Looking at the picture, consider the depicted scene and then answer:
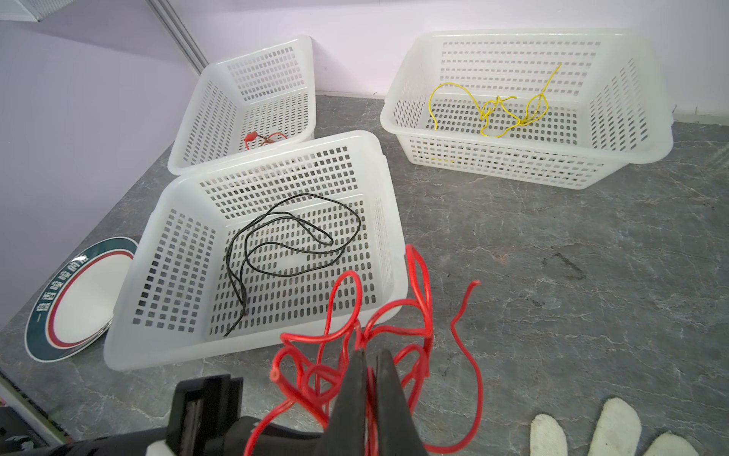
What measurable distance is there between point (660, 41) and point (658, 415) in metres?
0.484

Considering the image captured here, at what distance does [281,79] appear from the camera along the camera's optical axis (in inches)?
25.19

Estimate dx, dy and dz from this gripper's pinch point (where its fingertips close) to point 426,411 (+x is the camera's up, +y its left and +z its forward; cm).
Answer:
(-15.3, -6.6, 19.4)

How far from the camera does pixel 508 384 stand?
28.7 cm

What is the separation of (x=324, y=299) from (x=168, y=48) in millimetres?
769

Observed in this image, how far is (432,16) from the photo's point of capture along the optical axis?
1.544 feet

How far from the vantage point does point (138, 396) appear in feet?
1.162

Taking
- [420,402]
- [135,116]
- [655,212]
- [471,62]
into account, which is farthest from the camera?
[135,116]

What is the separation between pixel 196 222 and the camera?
425 millimetres

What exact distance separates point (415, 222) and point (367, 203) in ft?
0.281

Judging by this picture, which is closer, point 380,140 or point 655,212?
point 655,212

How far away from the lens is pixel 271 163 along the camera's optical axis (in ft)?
1.317

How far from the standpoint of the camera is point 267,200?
45.1cm

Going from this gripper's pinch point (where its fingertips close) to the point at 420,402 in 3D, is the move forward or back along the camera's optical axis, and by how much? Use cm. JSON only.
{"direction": "forward", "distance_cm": 19.9}

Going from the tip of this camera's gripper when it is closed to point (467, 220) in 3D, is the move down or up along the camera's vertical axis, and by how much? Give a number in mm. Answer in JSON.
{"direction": "up", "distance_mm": 48}

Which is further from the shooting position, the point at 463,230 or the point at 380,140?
the point at 380,140

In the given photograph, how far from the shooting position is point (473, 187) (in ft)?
1.395

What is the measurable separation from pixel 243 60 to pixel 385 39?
341 mm

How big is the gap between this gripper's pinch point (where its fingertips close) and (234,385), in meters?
0.144

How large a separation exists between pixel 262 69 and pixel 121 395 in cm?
63.6

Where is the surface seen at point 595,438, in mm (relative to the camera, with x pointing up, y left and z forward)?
(-202, -223, 251)

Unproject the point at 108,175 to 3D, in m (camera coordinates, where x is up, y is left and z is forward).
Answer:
(0.098, 0.625, 0.614)

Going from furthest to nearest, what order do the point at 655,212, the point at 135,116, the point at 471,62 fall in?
the point at 135,116 → the point at 471,62 → the point at 655,212

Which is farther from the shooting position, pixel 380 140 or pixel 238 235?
pixel 380 140

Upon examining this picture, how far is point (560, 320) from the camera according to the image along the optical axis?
30.8 centimetres

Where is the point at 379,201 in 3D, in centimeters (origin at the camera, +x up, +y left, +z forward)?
(2.2, -1.5, 34.6)
